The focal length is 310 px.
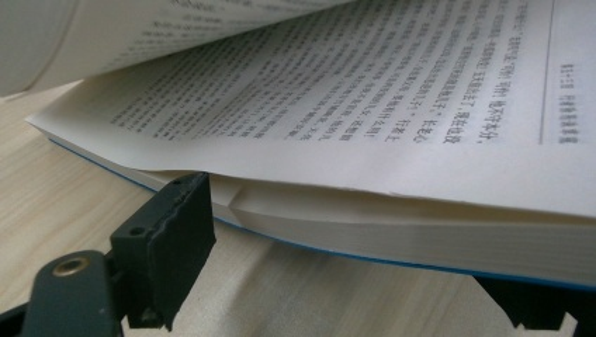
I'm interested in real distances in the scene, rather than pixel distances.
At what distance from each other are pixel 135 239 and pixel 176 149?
59 mm

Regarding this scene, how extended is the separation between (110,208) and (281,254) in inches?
3.63

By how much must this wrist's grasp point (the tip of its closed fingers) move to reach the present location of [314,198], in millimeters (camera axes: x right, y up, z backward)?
(-5, -2, 22)

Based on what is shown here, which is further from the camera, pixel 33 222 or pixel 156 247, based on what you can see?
pixel 33 222

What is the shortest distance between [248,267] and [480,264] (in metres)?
0.099

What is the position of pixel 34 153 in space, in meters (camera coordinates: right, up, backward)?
(-0.152, 0.009, -0.174)

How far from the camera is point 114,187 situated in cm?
16.3

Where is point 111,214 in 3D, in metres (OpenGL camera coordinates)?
(-0.095, -0.023, -0.155)

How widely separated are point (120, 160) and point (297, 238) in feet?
0.257

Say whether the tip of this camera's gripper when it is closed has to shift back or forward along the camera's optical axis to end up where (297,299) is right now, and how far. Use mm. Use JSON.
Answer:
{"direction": "forward", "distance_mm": 19}

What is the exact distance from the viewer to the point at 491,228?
0.065 m

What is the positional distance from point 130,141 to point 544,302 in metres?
0.150

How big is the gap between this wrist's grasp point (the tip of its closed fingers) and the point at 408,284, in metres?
0.064

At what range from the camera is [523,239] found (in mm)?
62

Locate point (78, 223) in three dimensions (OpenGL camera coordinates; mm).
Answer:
(-110, -28, -151)

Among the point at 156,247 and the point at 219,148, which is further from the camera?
the point at 219,148

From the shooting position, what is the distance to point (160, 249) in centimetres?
6.5

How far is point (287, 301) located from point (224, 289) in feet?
0.094

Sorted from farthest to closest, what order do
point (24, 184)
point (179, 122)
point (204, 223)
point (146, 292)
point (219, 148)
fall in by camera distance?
point (24, 184) > point (179, 122) > point (219, 148) > point (204, 223) > point (146, 292)

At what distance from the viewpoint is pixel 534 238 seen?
6.2 centimetres

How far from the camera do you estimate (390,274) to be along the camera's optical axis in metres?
0.139

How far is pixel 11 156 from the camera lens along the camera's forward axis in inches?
6.81

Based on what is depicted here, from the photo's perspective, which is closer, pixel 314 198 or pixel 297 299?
pixel 314 198

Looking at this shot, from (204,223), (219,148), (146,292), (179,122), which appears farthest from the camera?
(179,122)

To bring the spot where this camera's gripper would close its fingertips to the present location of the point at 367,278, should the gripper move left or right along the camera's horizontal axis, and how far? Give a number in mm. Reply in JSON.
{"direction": "right", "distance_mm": 22}

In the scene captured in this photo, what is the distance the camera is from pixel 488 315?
129 millimetres

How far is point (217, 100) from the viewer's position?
5.57 inches
